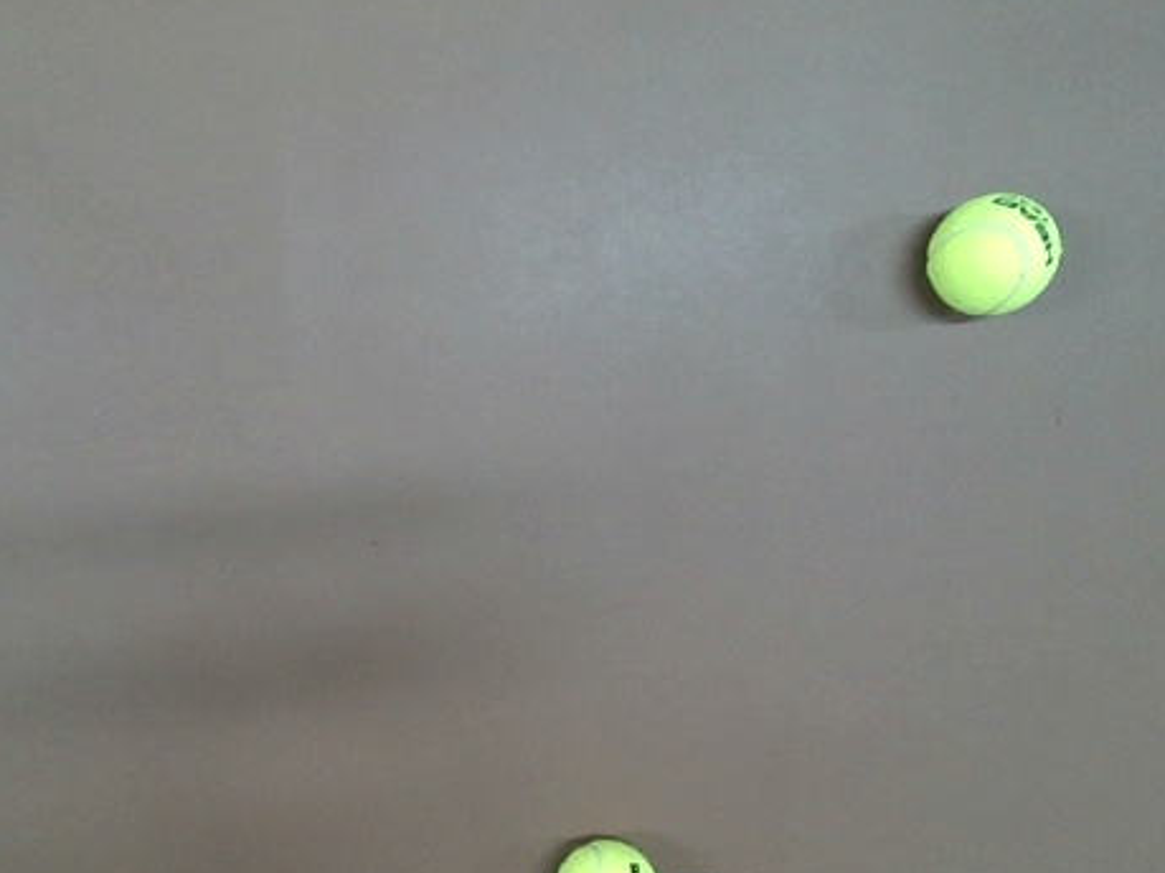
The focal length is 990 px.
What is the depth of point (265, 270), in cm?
60.4
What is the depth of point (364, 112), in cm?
58.2
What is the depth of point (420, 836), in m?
0.675
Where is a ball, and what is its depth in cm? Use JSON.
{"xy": [993, 247], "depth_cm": 53.0}
